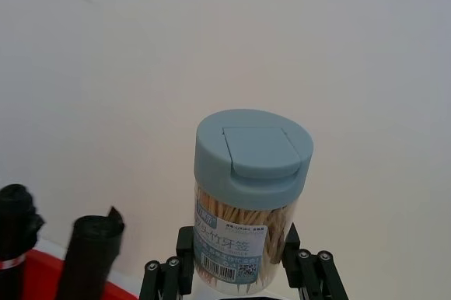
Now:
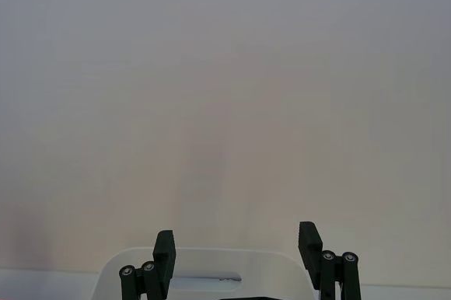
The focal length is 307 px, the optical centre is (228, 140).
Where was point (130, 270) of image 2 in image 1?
on the gripper
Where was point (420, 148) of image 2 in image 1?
out of view
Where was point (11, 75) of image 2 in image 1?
[174, 115]
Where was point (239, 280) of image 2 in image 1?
out of view
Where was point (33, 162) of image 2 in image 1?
[157, 180]
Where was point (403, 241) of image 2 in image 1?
out of view
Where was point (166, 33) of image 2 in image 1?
[297, 118]
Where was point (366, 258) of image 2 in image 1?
out of view
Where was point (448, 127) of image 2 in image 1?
out of view
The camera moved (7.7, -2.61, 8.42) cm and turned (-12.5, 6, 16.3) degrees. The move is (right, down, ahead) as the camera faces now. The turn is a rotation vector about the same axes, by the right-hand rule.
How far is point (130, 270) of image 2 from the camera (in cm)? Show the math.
Match in image 1: it moves with the camera, so can't triangulate
Estimated depth ≈ 13.7 cm
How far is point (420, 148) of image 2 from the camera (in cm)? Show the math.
Match in image 1: out of view, so can't triangulate
Estimated depth ≈ 33.4 cm
